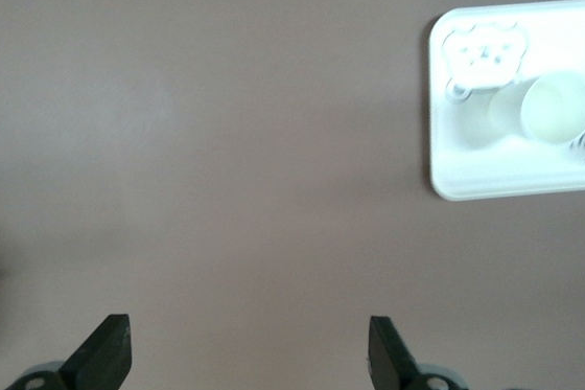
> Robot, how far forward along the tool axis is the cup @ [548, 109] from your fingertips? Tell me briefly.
Looks like 11.4 inches.
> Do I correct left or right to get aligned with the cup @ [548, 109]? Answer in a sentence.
I'd say right.
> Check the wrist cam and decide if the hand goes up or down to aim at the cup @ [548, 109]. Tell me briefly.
Up, as the camera sees it.
